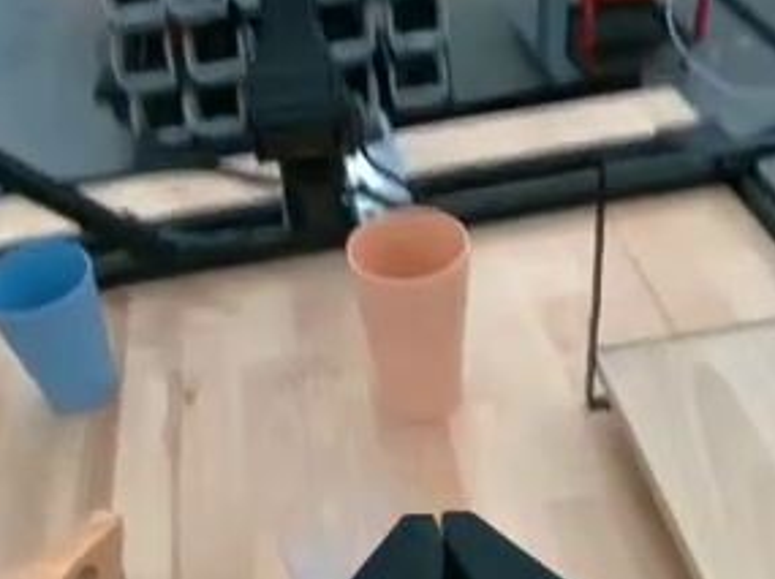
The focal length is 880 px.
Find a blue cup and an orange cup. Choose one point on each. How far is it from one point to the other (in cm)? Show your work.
Blue cup: pixel (39, 303), depth: about 64.3 cm
Orange cup: pixel (409, 248), depth: about 57.1 cm
Difference in the image plane: about 26.8 cm
Depth difference = 64.3 - 57.1 = 7.2 cm
Total distance = sqrt(difference in the image plane^2 + depth difference^2) = sqrt(26.8^2 + 7.2^2) = 27.8 cm
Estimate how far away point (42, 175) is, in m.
0.700
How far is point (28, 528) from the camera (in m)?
0.589
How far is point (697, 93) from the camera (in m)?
2.570
